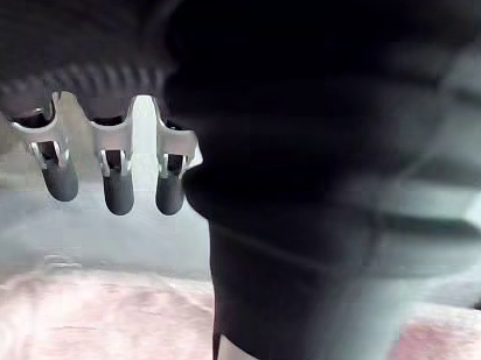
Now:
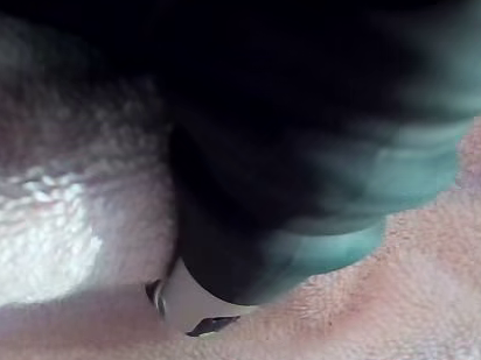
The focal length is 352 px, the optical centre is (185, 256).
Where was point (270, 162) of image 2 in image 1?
on the gripper
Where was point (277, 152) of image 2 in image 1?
on the gripper
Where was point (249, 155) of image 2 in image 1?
on the gripper
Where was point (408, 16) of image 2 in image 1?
on the gripper
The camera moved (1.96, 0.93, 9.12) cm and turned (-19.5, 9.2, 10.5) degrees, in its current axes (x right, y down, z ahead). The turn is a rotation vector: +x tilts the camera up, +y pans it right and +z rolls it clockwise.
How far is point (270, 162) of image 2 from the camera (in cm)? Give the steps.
Same point in image 1: it moves with the camera, so can't triangulate
Depth by eye ≈ 5.8 cm
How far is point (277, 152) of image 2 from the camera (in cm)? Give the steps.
Same point in image 1: it moves with the camera, so can't triangulate
Depth by eye ≈ 5.7 cm
